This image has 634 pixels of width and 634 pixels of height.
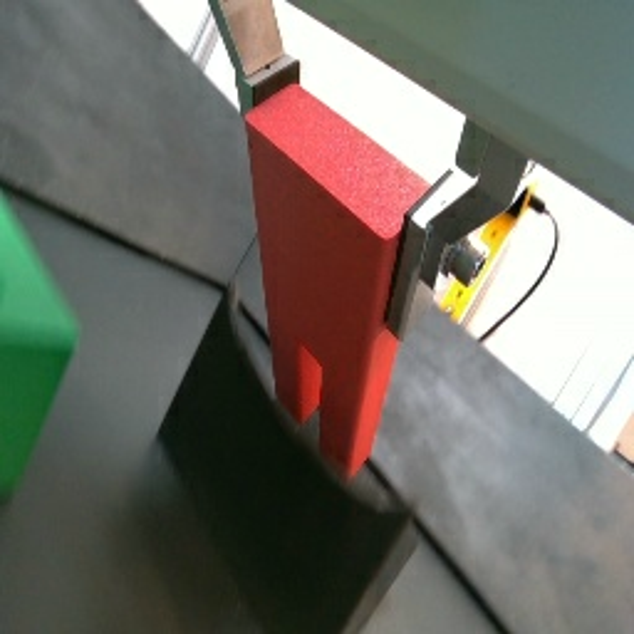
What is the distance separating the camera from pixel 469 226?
0.434 ft

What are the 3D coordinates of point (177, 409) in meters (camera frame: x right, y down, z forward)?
(-0.070, 0.036, 0.205)

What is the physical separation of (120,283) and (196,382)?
15.8cm

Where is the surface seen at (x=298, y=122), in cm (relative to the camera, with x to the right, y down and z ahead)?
(-0.5, -6.6, 17.4)

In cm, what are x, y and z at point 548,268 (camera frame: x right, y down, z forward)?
(31.1, -5.0, 50.0)

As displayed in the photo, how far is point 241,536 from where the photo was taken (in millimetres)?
174

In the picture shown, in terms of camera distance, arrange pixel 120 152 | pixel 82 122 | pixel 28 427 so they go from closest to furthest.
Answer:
pixel 28 427 < pixel 82 122 < pixel 120 152

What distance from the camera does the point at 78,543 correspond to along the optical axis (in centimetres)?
13.6

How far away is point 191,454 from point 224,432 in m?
0.02

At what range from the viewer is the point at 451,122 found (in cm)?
63.0

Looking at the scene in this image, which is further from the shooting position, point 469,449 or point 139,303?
point 469,449

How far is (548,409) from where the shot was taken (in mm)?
423

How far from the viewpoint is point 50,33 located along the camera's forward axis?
1.080 ft

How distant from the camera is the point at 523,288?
1.811 feet

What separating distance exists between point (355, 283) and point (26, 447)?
12.8cm

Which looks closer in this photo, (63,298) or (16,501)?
(16,501)

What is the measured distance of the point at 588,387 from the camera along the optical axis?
0.47m

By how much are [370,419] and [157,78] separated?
1.221 feet

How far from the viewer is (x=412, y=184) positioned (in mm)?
155

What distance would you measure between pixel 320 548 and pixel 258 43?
0.17 meters

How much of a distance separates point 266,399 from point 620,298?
497 millimetres

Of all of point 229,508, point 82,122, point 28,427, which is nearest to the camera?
point 28,427

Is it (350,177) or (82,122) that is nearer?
(350,177)
